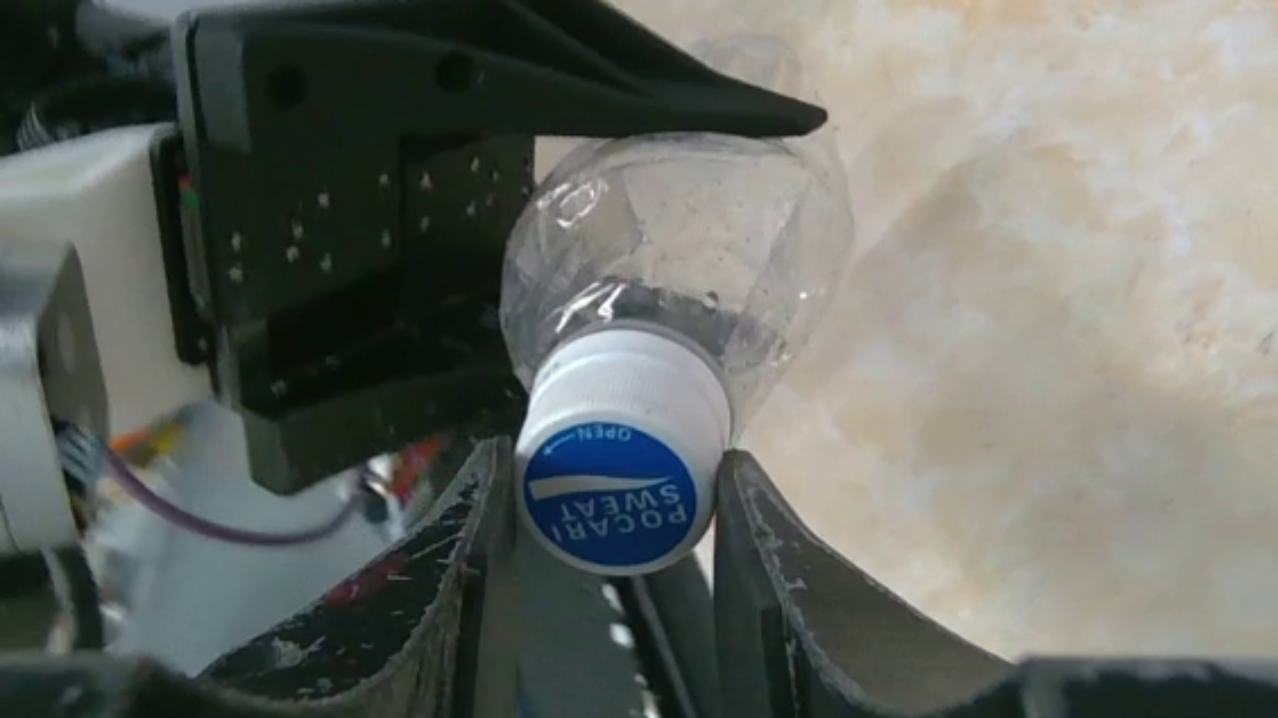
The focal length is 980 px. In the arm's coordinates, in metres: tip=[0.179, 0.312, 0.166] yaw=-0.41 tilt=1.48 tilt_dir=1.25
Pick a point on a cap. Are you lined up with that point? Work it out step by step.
Cap: pixel (628, 415)
Spot straight below the gripper: (627, 467)
Gap right in the image: about 0.015 m
Gap up in the image: about -0.002 m
Image right, in the arm's axes = (cos(yaw), sin(yaw)) = (cos(-0.41), sin(-0.41)) = (0.917, -0.399)
Image up, in the arm's axes = (-sin(yaw), cos(yaw)) = (0.399, 0.917)
Move = gap right * image right + gap up * image up = 0.015 * (0.917, -0.399) + (-0.002) * (0.399, 0.917) = (0.013, -0.008) m
Goal = tip + move = (0.179, 0.312) + (0.013, -0.008) = (0.192, 0.304) m
Length of the move = sqrt(0.013^2 + (-0.008)^2) = 0.015 m
Lined up (within 0.02 m)? 0.015 < 0.02, so yes
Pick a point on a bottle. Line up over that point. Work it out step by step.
Bottle: pixel (683, 236)
Spot straight below the gripper: (627, 467)
Gap right in the image: about 0.005 m
Gap up in the image: about 0.047 m
Image right, in the arm's axes = (cos(yaw), sin(yaw)) = (cos(-0.41), sin(-0.41)) = (0.917, -0.399)
Image up, in the arm's axes = (-sin(yaw), cos(yaw)) = (0.399, 0.917)
Move = gap right * image right + gap up * image up = 0.005 * (0.917, -0.399) + 0.047 * (0.399, 0.917) = (0.023, 0.041) m
Goal = tip + move = (0.179, 0.312) + (0.023, 0.041) = (0.202, 0.353) m
Length of the move = sqrt(0.023^2 + 0.041^2) = 0.047 m
Lined up already (within 0.02 m)? 0.047 >= 0.02, so no
